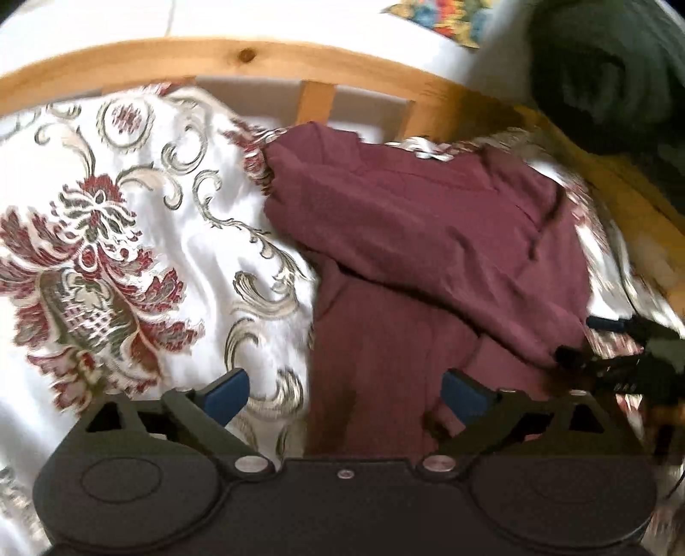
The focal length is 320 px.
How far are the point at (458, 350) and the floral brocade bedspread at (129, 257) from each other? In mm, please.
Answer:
281mm
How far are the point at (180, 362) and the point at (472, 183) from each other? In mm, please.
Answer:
421mm
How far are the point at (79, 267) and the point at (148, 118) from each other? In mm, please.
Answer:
181mm
